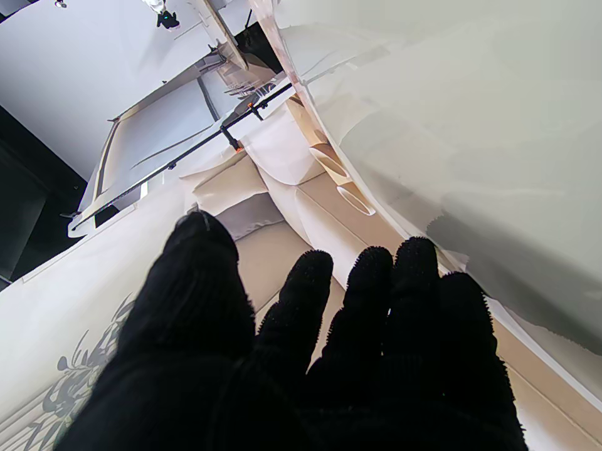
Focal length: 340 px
Seen from the camera, the surface at (597, 430) lies at a depth of 29cm.
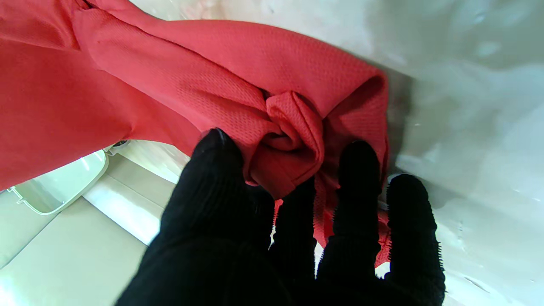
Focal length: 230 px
Seen from the camera, the shirt at pixel (238, 84) lies at a depth of 11cm.
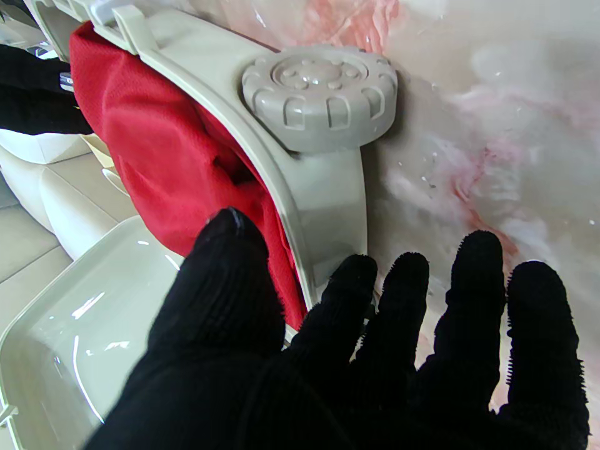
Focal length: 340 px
Seen from the camera, the wheel at pixel (319, 95) lies at a depth of 12cm.
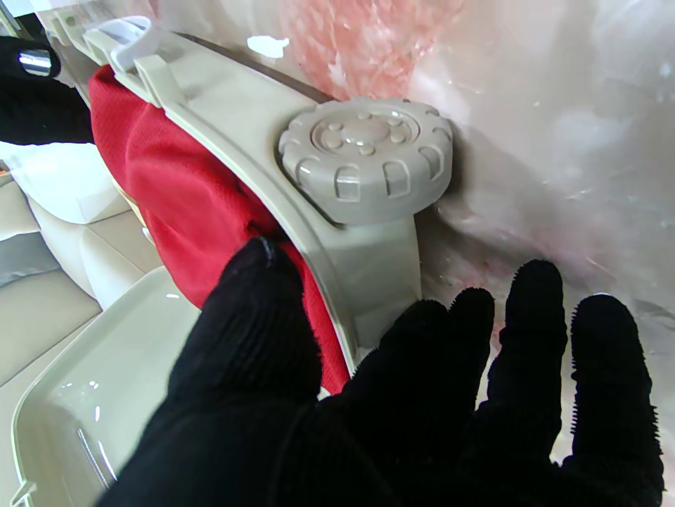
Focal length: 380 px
Seen from the camera, the wheel at pixel (365, 158) lies at a depth of 11cm.
